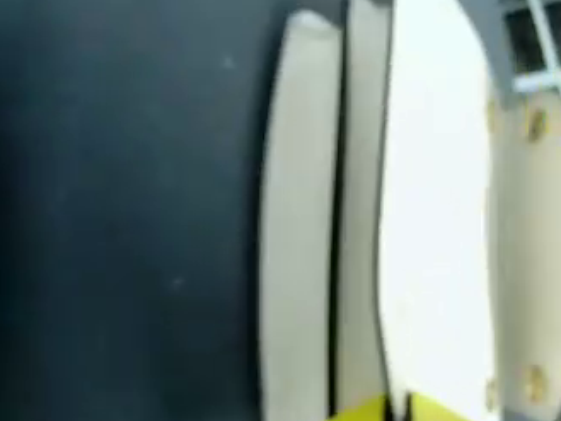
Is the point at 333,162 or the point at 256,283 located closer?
the point at 256,283

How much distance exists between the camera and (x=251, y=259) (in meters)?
0.123

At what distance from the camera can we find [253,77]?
0.132 m

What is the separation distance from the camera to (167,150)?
0.353ft

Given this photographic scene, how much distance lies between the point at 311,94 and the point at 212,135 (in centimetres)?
5.2

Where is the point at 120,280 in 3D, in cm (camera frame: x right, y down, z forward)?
(-4.6, 1.7, 9.3)

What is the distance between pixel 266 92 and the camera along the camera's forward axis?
13.6 centimetres

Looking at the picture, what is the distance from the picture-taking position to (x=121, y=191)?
0.097m

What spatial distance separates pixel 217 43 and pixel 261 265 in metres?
0.081

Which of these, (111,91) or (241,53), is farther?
(241,53)

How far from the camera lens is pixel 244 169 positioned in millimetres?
126

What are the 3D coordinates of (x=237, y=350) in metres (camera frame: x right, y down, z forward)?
(-0.016, 0.045, 0.114)

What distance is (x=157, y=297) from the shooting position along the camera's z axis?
0.100m

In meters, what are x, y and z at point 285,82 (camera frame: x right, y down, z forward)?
(0.000, -0.051, 0.141)

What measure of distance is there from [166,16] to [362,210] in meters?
0.115

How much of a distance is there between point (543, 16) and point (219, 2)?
3393mm

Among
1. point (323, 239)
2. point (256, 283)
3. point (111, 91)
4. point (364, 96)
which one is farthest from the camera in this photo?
point (364, 96)

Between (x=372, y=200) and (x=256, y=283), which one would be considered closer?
(x=256, y=283)

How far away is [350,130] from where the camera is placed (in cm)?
16.0

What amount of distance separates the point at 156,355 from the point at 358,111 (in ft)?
0.436

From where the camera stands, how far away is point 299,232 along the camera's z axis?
0.450 feet

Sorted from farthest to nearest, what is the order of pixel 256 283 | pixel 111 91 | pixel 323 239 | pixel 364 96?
1. pixel 364 96
2. pixel 323 239
3. pixel 256 283
4. pixel 111 91
